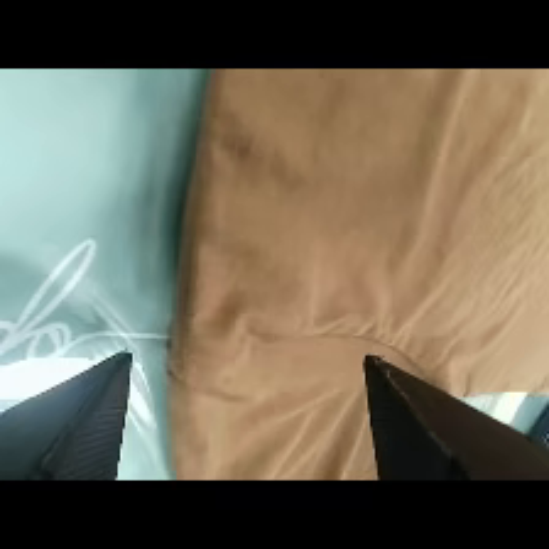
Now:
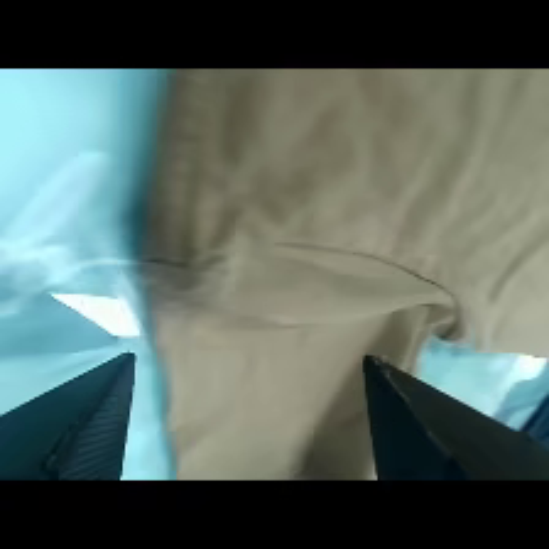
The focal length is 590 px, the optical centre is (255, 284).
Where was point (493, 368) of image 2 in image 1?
hidden
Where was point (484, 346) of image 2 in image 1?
hidden
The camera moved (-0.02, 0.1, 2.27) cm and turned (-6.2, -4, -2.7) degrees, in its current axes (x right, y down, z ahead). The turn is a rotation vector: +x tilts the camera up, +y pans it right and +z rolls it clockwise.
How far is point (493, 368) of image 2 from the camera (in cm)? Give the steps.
In image 1: hidden, so can't triangulate
Depth by eye ~ 43.5 cm
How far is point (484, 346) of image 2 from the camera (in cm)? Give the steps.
In image 1: hidden, so can't triangulate
Depth by eye ~ 39.0 cm
